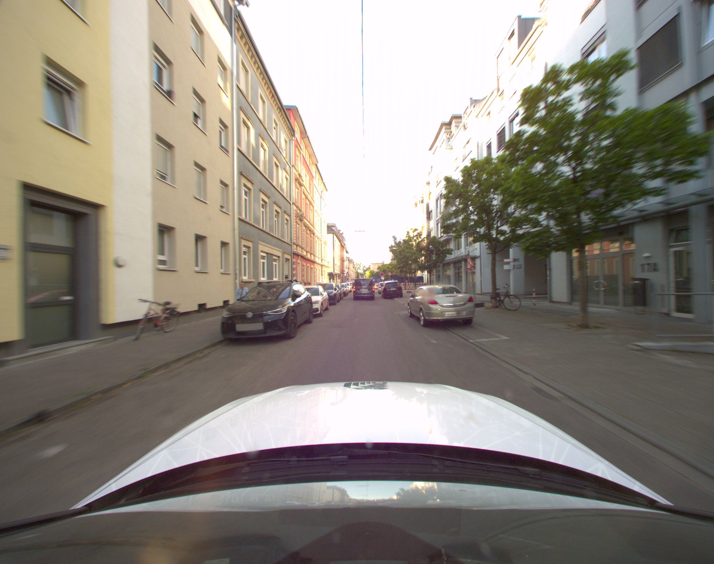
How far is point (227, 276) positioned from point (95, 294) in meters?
5.93

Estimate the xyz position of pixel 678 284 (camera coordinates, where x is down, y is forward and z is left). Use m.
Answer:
(0.15, 9.64, -11.42)

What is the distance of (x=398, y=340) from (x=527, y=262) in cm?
2105

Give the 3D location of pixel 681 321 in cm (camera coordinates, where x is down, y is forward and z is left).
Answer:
(119, 791, -948)

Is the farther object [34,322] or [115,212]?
[115,212]

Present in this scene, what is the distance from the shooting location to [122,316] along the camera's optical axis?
697 cm

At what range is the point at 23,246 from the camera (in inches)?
195

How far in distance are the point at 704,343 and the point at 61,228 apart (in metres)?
13.8

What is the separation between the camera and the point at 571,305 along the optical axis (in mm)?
13134

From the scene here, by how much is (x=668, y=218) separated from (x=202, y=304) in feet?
56.1

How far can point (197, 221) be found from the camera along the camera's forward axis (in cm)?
1012

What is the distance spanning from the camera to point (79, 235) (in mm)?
6364

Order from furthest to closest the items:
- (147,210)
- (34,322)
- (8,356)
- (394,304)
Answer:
(394,304) → (147,210) → (34,322) → (8,356)

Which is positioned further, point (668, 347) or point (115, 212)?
point (115, 212)

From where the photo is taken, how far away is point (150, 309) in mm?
7339

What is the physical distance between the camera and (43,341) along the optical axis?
5523mm

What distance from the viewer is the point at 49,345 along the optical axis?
570 cm

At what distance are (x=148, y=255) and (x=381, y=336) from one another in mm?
7171

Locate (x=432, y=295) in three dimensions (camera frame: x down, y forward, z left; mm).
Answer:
(503, 8956, -2371)

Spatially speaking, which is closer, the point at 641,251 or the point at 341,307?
the point at 641,251

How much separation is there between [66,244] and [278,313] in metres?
4.96

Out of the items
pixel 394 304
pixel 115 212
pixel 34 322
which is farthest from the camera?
pixel 394 304

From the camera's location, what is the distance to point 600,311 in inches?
419
